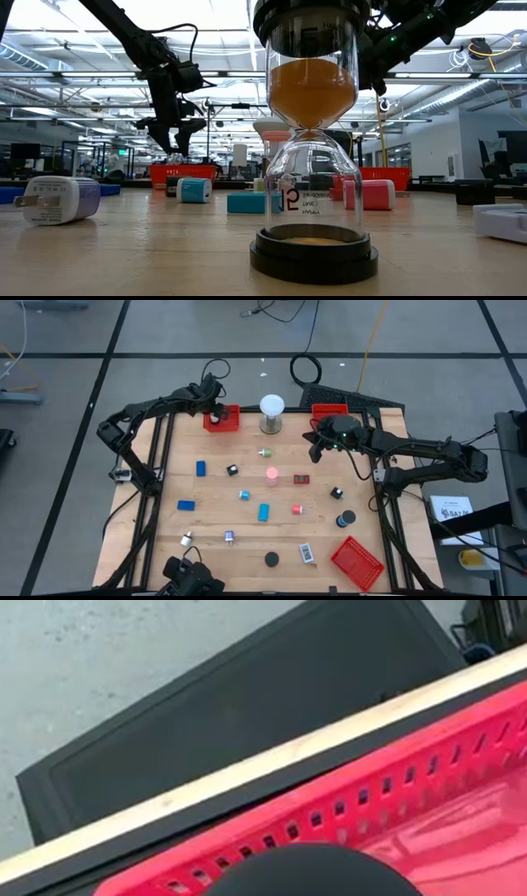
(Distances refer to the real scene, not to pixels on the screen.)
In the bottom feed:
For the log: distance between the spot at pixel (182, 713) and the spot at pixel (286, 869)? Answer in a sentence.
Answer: I get 0.510 m.
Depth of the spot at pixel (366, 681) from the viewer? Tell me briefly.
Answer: Around 0.583 m.
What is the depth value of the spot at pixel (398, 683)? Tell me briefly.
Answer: Roughly 0.578 m.
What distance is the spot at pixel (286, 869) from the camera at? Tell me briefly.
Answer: About 0.092 m from the camera.
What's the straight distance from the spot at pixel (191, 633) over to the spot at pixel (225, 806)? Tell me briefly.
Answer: ~0.999 m
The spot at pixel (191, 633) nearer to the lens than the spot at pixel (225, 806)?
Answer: No.
